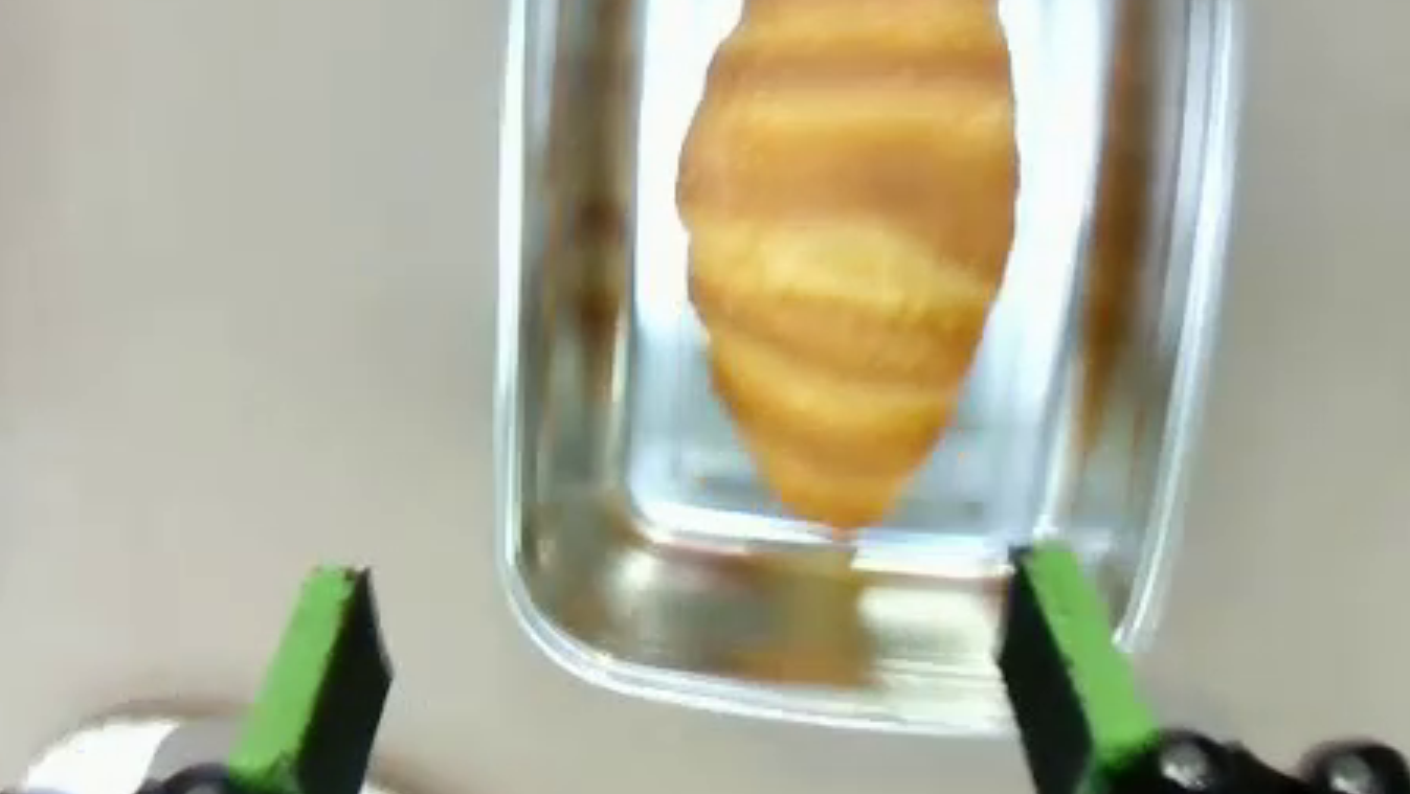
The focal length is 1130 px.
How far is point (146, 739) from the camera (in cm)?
30.1
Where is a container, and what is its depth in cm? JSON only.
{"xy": [664, 579], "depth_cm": 25.0}
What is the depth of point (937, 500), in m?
0.254
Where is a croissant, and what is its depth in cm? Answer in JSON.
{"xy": [852, 171], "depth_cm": 20.1}
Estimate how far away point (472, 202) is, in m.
0.265
